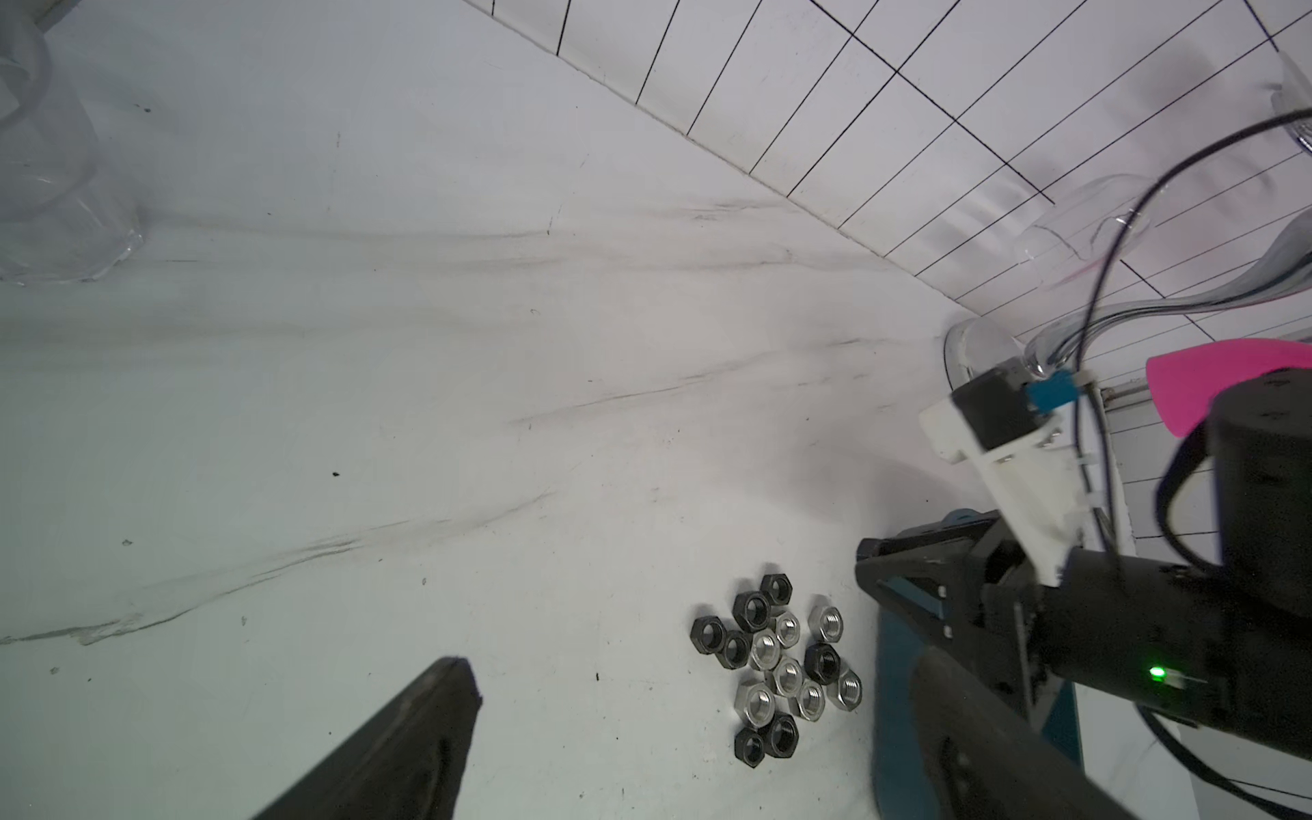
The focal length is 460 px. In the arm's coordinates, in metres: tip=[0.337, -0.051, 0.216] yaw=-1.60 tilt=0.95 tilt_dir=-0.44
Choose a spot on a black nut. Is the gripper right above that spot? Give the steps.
Black nut: pixel (749, 605)
Where the gripper would land: (501, 627)
Gap right in the image ≈ 0.163 m
Gap up in the image ≈ 0.010 m
Image right, in the arm's axes = (cos(yaw), sin(yaw)) = (cos(-1.60), sin(-1.60)) = (-0.029, -1.000)
Image up, in the arm's axes = (-sin(yaw), cos(yaw)) = (1.000, -0.029)
Move = gap right · image right + gap up · image up = 0.163 · (-0.029, -1.000) + 0.010 · (1.000, -0.029) = (0.005, -0.163) m
Target = tip + move = (0.337, -0.051) + (0.005, -0.163) = (0.342, -0.214) m
Distance to move = √(0.005² + (-0.163)²) = 0.163 m
Lined up (within 0.02 m)? 0.163 ≥ 0.02, so no
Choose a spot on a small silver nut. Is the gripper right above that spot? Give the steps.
Small silver nut: pixel (754, 702)
Where the gripper would land: (501, 627)
Gap right in the image ≈ 0.170 m
Gap up in the image ≈ -0.048 m
Image right, in the arm's axes = (cos(yaw), sin(yaw)) = (cos(-1.60), sin(-1.60)) = (-0.029, -1.000)
Image up, in the arm's axes = (-sin(yaw), cos(yaw)) = (1.000, -0.029)
Move = gap right · image right + gap up · image up = 0.170 · (-0.029, -1.000) + (-0.048) · (1.000, -0.029) = (-0.053, -0.169) m
Target = tip + move = (0.337, -0.051) + (-0.053, -0.169) = (0.284, -0.220) m
Distance to move = √((-0.053)² + (-0.169)²) = 0.177 m
Lined up (within 0.02 m)? 0.177 ≥ 0.02, so no
